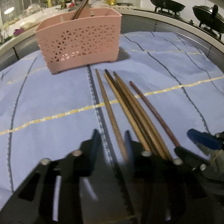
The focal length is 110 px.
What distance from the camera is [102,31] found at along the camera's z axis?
0.150m

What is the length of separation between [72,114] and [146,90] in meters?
0.123

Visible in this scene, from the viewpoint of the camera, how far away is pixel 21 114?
0.137m

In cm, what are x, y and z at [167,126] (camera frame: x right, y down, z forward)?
(7.7, 2.1, 13.4)

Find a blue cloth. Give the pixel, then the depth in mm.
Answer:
(40, 96), 158 mm

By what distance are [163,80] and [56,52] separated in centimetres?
21.0

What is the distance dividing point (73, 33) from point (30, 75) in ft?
0.509

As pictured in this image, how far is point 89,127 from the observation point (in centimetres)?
13.3

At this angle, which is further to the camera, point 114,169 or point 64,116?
point 64,116

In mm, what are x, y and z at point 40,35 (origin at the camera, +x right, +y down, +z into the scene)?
(-121, -129, 113)

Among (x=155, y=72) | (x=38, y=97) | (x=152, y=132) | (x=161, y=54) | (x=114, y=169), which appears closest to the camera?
(x=114, y=169)

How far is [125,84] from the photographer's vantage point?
17.1 cm

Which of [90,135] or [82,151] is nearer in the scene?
[82,151]

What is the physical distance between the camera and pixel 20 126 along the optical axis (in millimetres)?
125

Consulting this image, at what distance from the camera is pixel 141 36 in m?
0.337

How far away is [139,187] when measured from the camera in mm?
97

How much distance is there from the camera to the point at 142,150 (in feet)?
0.283

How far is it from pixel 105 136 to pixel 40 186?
94 mm

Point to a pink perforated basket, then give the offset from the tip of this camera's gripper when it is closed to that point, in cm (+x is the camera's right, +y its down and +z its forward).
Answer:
(78, 43), offset (-5.9, -15.5, 2.4)
